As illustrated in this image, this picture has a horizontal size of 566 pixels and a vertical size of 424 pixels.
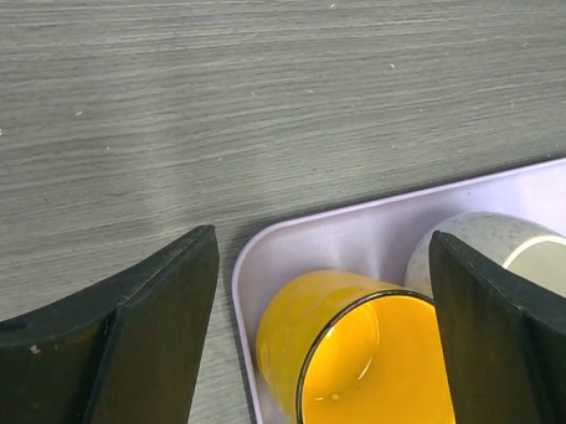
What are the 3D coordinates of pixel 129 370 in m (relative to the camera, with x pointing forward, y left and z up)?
(0.088, 0.026, -0.027)

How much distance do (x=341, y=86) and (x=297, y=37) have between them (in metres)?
0.04

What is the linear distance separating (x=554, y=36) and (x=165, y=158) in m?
0.30

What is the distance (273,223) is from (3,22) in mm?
170

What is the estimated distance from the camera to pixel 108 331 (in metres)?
0.08

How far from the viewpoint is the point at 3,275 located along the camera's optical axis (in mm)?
249

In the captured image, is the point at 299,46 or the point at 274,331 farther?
the point at 299,46

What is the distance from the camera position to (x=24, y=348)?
60mm

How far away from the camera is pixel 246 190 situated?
0.28 meters

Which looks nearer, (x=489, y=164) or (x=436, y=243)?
(x=436, y=243)

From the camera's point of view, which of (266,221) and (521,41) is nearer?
(266,221)

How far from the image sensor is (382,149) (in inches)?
12.10

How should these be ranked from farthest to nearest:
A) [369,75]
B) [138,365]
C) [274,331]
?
1. [369,75]
2. [274,331]
3. [138,365]

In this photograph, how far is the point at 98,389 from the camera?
0.08m

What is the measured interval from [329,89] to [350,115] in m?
0.02

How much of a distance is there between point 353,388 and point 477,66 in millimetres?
231

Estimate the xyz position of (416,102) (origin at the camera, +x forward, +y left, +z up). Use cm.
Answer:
(31.3, -8.9, 7.3)

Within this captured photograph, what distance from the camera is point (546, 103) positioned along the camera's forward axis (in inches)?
13.69

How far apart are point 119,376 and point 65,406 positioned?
0.63 inches

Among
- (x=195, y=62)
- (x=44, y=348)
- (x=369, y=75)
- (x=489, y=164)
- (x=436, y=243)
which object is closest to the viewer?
(x=44, y=348)

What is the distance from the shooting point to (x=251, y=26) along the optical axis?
279 millimetres

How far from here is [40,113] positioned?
250 mm

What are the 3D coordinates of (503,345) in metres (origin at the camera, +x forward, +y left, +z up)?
(0.085, -0.039, -0.024)
